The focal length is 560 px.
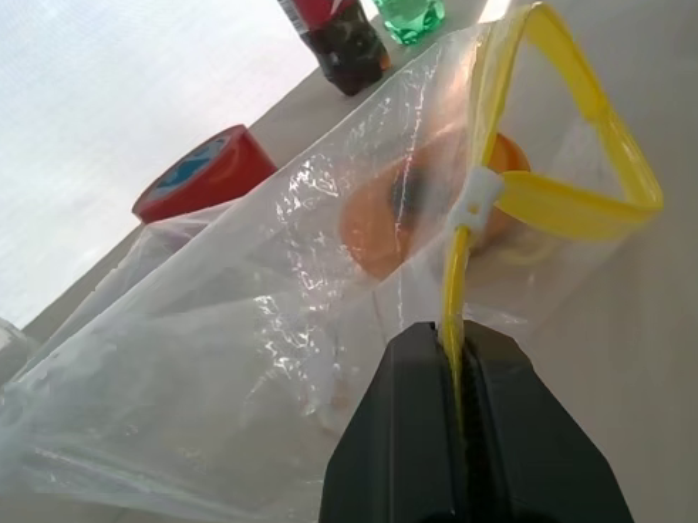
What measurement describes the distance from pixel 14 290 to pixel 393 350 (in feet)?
2.64

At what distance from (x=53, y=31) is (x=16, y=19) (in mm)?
38

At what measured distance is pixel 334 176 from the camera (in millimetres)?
185

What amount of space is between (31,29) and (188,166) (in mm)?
408

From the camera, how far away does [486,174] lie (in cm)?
9.7

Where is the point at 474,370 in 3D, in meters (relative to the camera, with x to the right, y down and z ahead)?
(0.017, 0.015, 0.076)

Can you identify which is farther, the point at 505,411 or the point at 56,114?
the point at 56,114

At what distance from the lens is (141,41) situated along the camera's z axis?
0.79m

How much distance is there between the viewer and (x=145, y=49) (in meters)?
0.79

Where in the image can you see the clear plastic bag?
(263, 361)

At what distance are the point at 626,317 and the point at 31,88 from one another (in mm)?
773

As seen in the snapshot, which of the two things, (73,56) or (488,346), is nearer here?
(488,346)

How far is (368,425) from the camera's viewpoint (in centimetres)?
7.0

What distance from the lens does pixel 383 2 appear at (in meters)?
0.55

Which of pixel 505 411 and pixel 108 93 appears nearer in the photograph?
pixel 505 411

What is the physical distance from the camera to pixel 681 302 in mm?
155

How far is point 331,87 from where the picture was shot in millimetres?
618

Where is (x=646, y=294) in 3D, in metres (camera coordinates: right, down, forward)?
(0.090, 0.010, 0.163)
